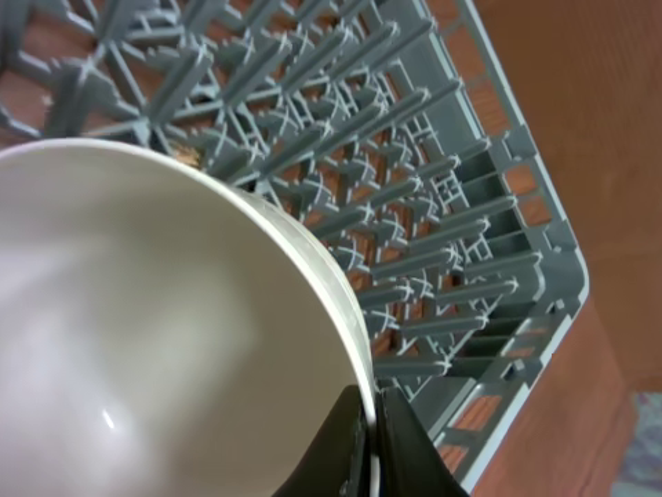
Out of the spot at pixel (648,355) and the spot at pixel (46,349), closest to the camera is the spot at pixel (46,349).
Of the spot at pixel (210,373) and the spot at pixel (435,213), the one nearer the lens is the spot at pixel (210,373).
The spot at pixel (539,69) and the spot at pixel (46,349) are 592 mm apart.
Judging by eye, the spot at pixel (95,280) is 132 mm from the camera.
